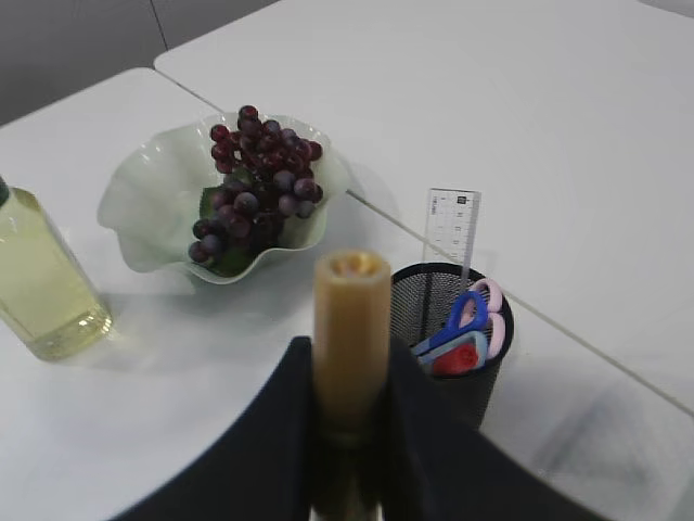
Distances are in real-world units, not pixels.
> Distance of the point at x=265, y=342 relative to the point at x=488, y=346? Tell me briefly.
approx 19.4cm
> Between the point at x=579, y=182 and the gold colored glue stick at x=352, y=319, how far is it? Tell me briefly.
Close to 50.0cm.
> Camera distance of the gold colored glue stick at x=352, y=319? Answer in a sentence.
It's roughly 8.9cm from the lens.
